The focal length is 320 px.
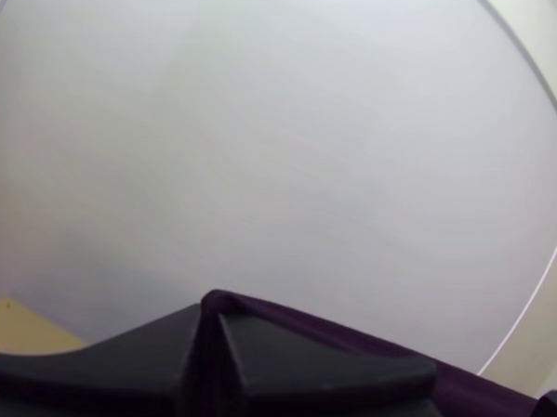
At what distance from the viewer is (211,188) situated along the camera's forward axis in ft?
2.056

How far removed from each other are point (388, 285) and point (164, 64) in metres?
0.709

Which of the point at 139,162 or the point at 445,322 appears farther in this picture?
the point at 445,322

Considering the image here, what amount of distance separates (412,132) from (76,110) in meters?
0.727

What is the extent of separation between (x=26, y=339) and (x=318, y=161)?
0.677 m

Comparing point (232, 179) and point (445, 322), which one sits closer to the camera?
point (232, 179)

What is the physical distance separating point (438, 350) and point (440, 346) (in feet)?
0.046

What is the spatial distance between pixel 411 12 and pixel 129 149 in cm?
72.0

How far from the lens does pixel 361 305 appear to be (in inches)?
29.54

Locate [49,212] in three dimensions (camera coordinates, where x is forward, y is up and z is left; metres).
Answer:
(0.570, -0.002, 0.492)

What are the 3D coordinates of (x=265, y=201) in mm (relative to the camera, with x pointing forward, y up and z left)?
(652, 13, 26)

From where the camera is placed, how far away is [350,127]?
649 millimetres

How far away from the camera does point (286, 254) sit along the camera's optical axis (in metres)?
0.685

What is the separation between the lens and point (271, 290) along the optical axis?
698 mm

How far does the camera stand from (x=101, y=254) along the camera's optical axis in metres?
0.611

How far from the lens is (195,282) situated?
66.3 centimetres

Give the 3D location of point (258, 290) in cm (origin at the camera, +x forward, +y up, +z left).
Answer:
(69.2, -18.0, 4.2)

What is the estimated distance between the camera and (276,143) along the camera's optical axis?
630 millimetres

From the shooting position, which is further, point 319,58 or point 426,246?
point 426,246

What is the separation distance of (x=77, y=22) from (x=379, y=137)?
0.692m

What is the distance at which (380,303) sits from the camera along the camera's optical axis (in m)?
0.761
